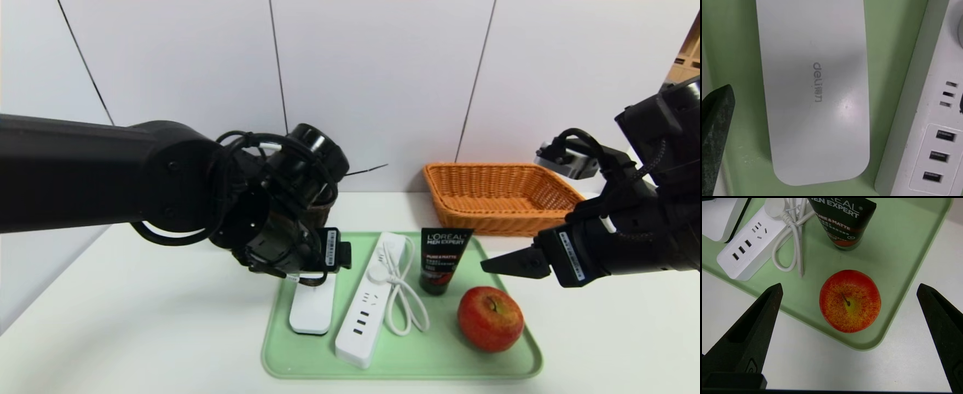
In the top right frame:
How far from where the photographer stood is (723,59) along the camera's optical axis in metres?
0.193

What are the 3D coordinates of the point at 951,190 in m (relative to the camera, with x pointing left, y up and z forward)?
(-0.078, -0.060, 0.199)

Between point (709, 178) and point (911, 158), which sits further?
point (911, 158)

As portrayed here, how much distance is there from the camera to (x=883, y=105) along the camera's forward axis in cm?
21.6

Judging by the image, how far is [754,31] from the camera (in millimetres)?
194

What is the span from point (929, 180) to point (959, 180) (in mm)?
21

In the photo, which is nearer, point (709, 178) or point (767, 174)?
point (709, 178)

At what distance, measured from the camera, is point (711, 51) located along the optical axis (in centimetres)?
19.1

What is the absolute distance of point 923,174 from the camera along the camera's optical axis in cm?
19.4

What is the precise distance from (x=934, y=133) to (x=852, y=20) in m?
0.086

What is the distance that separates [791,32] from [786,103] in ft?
0.131

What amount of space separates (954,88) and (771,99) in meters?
0.111

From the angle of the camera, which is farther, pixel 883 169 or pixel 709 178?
pixel 883 169

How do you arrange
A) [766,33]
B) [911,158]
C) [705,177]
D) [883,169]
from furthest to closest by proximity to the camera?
[883,169] → [911,158] → [766,33] → [705,177]

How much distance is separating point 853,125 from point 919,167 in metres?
0.051

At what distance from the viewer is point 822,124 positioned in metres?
0.181

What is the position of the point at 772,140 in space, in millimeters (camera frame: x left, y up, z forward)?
(35, -25, 179)

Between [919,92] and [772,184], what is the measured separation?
4.58 inches

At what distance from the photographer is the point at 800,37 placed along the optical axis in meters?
0.172

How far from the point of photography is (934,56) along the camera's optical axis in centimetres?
18.5

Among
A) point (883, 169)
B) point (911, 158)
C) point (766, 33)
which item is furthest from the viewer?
point (883, 169)

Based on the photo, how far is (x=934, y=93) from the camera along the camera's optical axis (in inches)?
7.40

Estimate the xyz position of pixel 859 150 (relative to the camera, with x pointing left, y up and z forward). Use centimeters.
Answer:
(-1.7, -3.3, 18.9)
